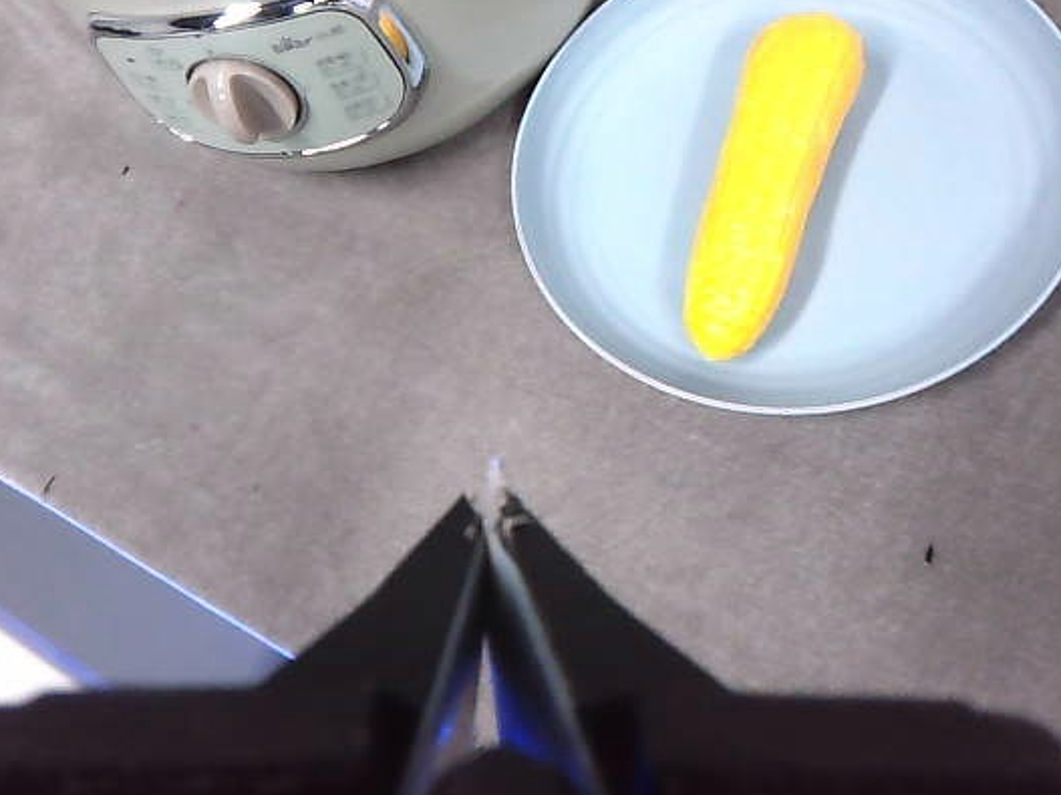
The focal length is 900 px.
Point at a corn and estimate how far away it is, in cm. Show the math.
Position in the image: (802, 75)
Edge pixels: (708, 356), (822, 14)
Span in the image = √((822 - 708)² + (356 - 14)²) = 360 px
Real span ≈ 13.1 cm
Depth = focal length · real span / span in the image = 900 · 13.1 / 360 = 32.8 cm
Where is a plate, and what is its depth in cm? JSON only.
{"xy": [949, 220], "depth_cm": 32.3}
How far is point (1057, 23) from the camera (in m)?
0.343
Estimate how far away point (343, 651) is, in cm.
8.5
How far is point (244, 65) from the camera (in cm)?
31.7
